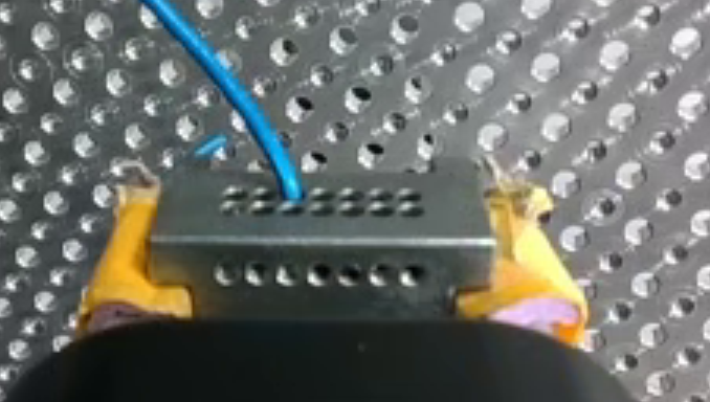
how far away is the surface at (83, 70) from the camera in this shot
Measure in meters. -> Roughly 0.312 meters
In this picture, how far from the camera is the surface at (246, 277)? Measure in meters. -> Roughly 0.125 meters
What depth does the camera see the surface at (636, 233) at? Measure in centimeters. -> Roughly 30.8 centimeters
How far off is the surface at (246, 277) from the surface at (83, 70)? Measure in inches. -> Roughly 8.2 inches
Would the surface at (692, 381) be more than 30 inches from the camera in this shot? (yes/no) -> No
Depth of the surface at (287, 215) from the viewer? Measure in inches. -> Roughly 5.0 inches
